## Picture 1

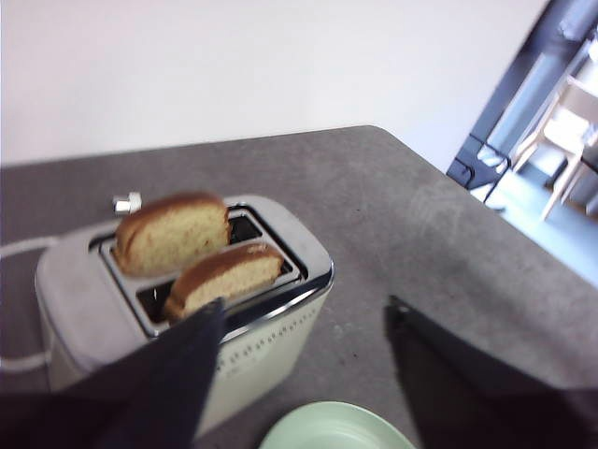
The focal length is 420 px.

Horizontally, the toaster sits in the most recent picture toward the left.
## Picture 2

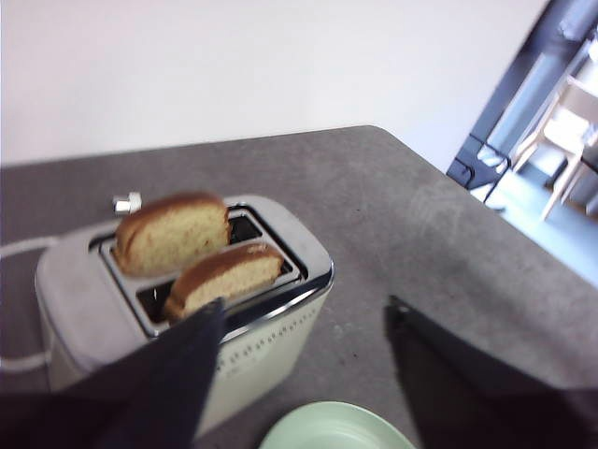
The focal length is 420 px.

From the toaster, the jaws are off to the right as seen in the photo.
